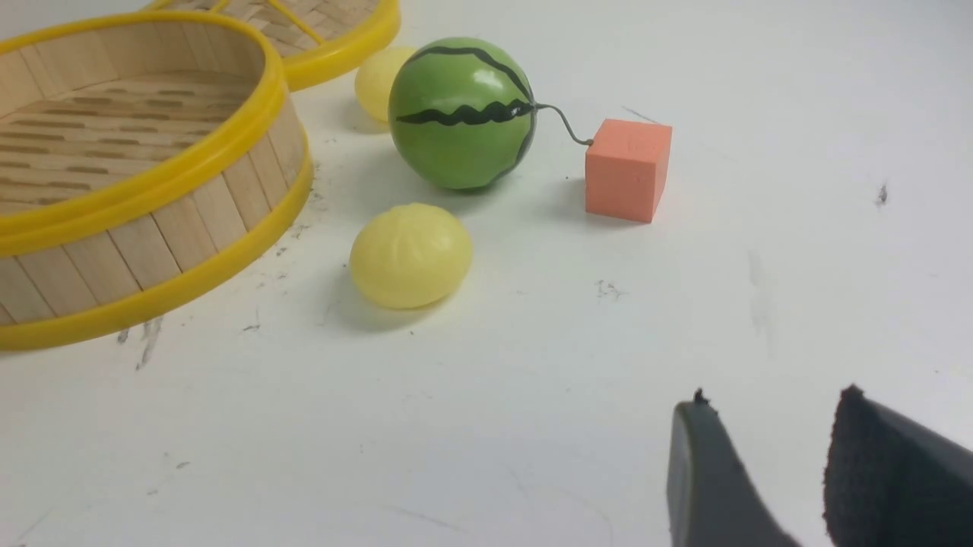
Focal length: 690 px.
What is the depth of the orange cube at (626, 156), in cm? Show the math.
Physical size ≈ 5.0 cm
Opposite edges: (618, 218), (632, 121)
Size in the image = √((632 - 618)² + (218 - 121)²) = 98 px
Distance = focal length × physical size / size in the image = 690 × 5.0 / 98 = 35.2 cm
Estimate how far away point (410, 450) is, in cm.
26.3
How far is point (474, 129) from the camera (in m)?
0.335
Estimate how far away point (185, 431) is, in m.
0.277
